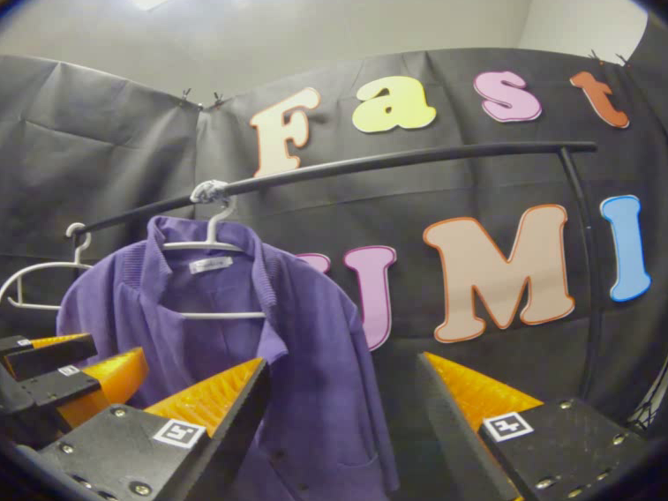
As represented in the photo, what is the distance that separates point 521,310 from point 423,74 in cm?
80.4

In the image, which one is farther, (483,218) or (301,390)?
(483,218)

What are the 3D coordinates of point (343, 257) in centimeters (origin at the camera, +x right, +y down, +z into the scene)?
(2.3, 1.8, 65.4)

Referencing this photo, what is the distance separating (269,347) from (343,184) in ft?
1.70

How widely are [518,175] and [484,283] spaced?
0.999ft

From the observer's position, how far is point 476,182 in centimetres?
57.0

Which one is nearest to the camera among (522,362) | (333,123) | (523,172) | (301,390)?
(301,390)

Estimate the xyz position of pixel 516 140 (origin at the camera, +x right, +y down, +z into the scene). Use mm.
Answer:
(470, -318, 561)

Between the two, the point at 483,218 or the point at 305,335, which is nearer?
the point at 305,335

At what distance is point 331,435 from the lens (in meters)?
0.31

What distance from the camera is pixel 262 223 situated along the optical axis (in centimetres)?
75.5

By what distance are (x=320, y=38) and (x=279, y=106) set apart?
0.76 meters

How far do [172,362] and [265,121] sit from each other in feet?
2.77

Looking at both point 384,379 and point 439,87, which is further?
point 439,87

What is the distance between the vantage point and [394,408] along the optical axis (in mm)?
556

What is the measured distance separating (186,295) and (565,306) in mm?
722

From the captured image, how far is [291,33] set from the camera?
1090mm

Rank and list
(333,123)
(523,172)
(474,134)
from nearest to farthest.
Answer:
(523,172) < (474,134) < (333,123)

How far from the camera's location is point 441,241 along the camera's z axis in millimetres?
550

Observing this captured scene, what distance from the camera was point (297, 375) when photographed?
0.32 meters

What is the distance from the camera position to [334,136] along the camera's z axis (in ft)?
2.37

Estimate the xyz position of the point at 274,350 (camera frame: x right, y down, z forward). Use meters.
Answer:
(-0.058, 0.112, 0.257)

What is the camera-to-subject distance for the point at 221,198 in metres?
0.33
